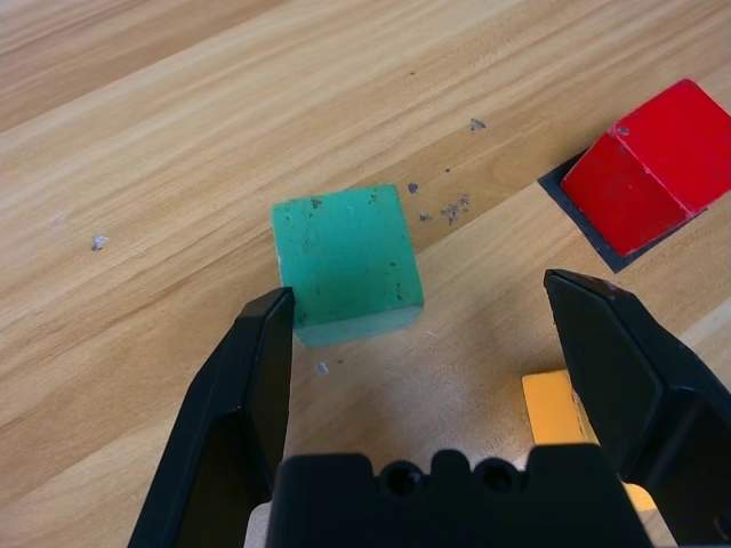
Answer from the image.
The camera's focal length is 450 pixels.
### does the point at (144, 314) sit further than 100mm away from the lens
Yes.

### Order the point at (185, 126) and the green block located at (347, 262) by distance to the camera: which is closest?
The green block located at (347, 262).

### Taking depth into account, what's the distance between the green block located at (347, 262) and the point at (500, 266)? Roughly is fine.
70mm.

### Quick one: depth of the point at (434, 222)? Roughly is fine.
180mm.

### Distance, the point at (144, 314) to the point at (434, 222)? Roughly is fine.
115mm.

### I'd like the distance from the camera to the point at (500, 266). Roughly is fine.
175mm.

